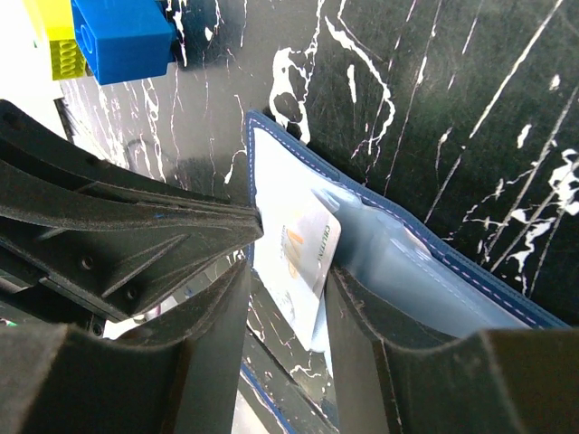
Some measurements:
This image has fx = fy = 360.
(1) Suppose someone insists the yellow block at [51, 15] is not closer to the camera than the blue toy block at [125, 36]. Are they right or wrong? Format: JSON
Solution: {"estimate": "right"}
(2) A robot reported the blue toy block at [125, 36] as the less distant object compared with the yellow block at [51, 15]. Was that report accurate? Format: JSON
Solution: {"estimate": "yes"}
(3) Dragging the yellow block at [51, 15] to the left in the image: toward the centre or away from the centre? Format: JSON
Solution: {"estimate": "away from the centre"}
